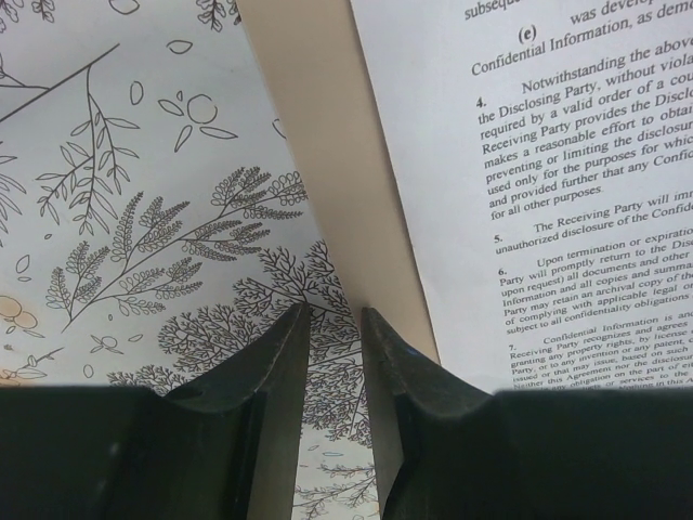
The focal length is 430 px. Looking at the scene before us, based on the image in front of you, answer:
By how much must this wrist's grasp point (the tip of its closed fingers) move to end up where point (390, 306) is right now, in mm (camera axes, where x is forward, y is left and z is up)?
(0, -20, 3)

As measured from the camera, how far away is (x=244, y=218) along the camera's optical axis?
0.13 m

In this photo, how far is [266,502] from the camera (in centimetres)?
7.4

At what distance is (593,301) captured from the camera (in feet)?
0.48

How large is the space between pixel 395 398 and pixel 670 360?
14.7 centimetres

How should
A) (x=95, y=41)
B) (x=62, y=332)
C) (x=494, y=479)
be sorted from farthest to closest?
(x=62, y=332) → (x=95, y=41) → (x=494, y=479)

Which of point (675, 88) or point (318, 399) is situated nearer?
point (675, 88)

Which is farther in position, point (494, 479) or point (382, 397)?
point (382, 397)

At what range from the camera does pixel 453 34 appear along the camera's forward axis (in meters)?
0.11

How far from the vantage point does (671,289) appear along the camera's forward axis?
5.66 inches

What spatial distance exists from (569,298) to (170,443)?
14.4cm

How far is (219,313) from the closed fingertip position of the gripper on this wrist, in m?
0.04

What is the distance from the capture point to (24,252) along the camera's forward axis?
5.54 inches

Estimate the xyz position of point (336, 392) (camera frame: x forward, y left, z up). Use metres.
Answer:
(0.172, 0.001, -0.052)

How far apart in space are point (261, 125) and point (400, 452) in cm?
9.2

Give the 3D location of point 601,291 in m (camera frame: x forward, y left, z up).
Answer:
(0.144, -0.090, -0.010)

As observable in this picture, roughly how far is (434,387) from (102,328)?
0.432 feet

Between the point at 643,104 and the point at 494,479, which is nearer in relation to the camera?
the point at 494,479

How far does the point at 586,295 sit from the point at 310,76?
11.6cm

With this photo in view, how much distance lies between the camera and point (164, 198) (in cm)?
13.0

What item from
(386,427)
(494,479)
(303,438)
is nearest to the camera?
(494,479)

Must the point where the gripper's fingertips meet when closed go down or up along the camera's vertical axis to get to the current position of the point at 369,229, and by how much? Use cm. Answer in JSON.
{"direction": "up", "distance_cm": 2.9}

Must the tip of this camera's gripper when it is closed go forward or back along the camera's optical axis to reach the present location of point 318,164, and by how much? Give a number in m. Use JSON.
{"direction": "back", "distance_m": 0.025}

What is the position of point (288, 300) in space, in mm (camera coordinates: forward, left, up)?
(149, 17, -13)

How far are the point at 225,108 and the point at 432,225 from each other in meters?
0.07

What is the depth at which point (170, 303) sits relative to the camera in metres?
0.15

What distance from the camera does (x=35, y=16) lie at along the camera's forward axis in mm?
106
